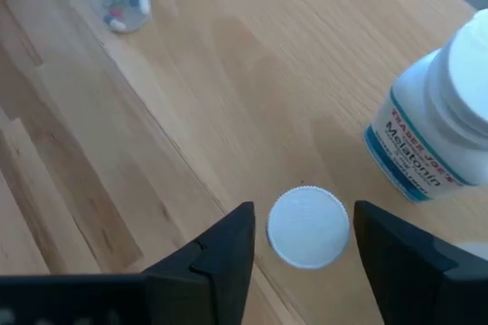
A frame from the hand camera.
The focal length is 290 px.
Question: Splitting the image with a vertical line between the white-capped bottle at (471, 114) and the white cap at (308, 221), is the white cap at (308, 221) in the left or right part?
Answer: left

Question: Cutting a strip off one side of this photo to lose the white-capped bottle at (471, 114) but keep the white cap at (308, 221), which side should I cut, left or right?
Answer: right

